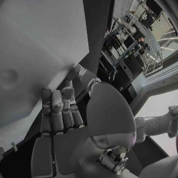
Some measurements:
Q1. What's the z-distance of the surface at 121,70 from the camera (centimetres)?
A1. 101 centimetres

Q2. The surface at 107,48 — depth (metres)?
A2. 0.95 metres

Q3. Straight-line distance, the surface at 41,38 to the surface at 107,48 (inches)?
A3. 44 inches

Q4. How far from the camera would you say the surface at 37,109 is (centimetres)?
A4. 10 centimetres

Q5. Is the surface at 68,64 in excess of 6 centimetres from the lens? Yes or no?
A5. Yes

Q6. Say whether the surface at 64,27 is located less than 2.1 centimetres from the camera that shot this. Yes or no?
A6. No

